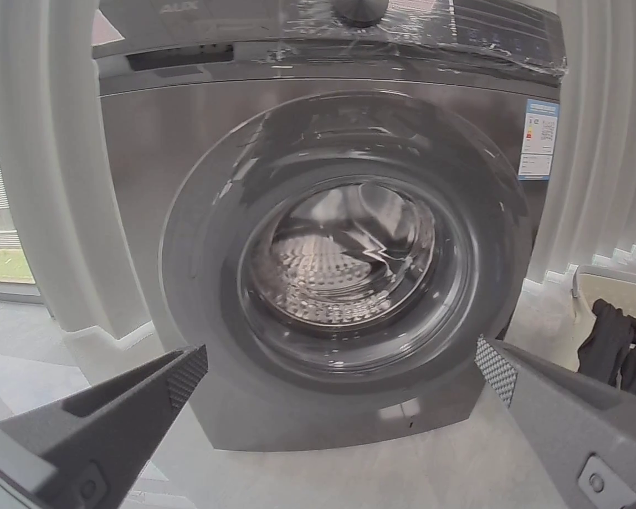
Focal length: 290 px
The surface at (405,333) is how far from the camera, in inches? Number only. 17.6
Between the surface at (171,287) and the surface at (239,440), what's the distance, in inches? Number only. 16.9
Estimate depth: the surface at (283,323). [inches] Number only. 17.9
